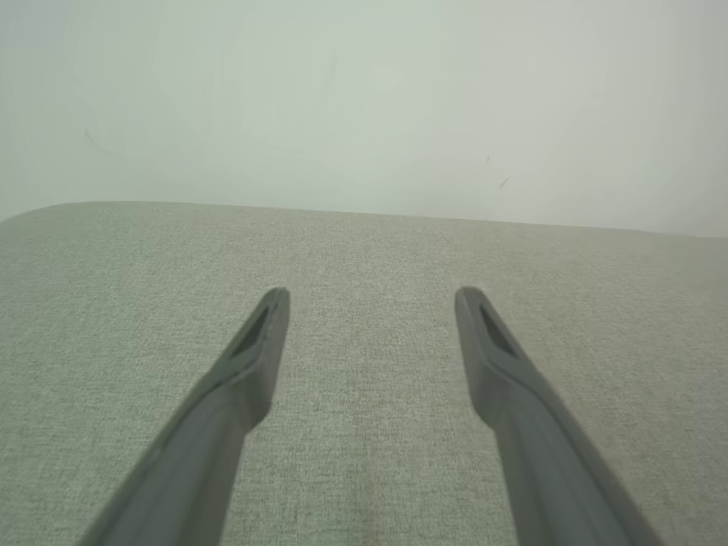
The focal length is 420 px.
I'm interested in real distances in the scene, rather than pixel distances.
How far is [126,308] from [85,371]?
58mm

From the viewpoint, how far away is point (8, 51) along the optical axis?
507mm

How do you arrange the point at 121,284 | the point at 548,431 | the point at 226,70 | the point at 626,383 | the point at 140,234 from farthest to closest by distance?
1. the point at 226,70
2. the point at 140,234
3. the point at 121,284
4. the point at 626,383
5. the point at 548,431

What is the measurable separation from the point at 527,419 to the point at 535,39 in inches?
24.17

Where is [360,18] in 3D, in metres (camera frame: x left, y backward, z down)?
(0.005, -0.523, -0.320)

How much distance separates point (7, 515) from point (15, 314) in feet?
0.503

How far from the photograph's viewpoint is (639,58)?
56.1 centimetres

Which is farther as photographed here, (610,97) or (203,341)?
(610,97)

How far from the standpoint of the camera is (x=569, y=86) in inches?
22.60

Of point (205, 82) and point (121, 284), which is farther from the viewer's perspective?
point (205, 82)

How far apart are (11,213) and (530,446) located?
2.545 feet

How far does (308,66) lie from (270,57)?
0.163ft

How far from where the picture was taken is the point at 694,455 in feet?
0.698

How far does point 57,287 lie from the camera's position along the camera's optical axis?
11.57 inches

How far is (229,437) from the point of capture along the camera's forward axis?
0.250 feet

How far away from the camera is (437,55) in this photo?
0.548 meters

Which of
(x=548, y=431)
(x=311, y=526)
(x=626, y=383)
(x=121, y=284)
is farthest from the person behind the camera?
(x=121, y=284)

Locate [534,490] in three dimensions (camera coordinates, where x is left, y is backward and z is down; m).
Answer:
(-0.027, -0.062, 0.034)

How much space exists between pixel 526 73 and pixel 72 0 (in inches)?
22.86

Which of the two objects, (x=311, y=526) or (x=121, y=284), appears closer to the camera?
(x=311, y=526)

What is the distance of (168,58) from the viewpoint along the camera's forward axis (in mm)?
529

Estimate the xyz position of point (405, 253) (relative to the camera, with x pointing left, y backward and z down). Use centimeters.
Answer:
(-3.7, -36.7, -1.7)

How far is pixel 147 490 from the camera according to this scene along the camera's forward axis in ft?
0.193
